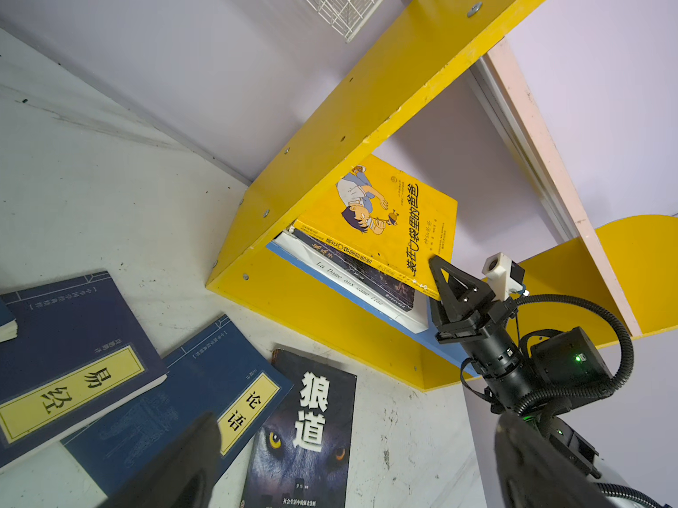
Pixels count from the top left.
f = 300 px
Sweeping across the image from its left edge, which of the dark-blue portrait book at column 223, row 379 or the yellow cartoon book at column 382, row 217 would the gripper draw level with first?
The dark-blue portrait book.
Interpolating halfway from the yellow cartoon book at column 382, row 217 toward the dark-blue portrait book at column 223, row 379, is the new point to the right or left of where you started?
Left.
